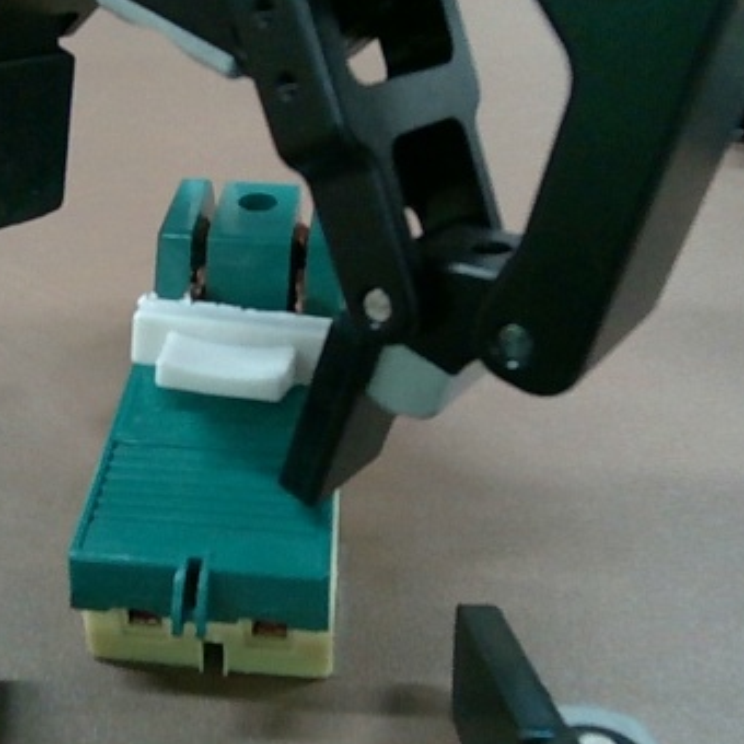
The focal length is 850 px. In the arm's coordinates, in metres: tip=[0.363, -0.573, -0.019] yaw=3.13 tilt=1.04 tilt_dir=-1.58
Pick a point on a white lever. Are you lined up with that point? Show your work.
White lever: pixel (224, 359)
Where the gripper would land if lowered vertically: (205, 656)
Error right in the image ≈ 0.005 m
Error up in the image ≈ 0.021 m
Image right, in the arm's axes = (cos(yaw), sin(yaw)) = (cos(3.13), sin(3.13)) = (-1.000, 0.012)
Image up, in the arm's axes = (-sin(yaw), cos(yaw)) = (-0.012, -1.000)
Move = error right × image right + error up × image up = 0.005 × (-1.000, 0.012) + 0.021 × (-0.012, -1.000) = (-0.005, -0.021) m
New position = tip + move = (0.363, -0.573) + (-0.005, -0.021) = (0.358, -0.594) m
Distance to move = √((-0.005)² + (-0.021)²) = 0.022 m
Lined up (within 0.02 m)? 0.022 ≥ 0.02, so no
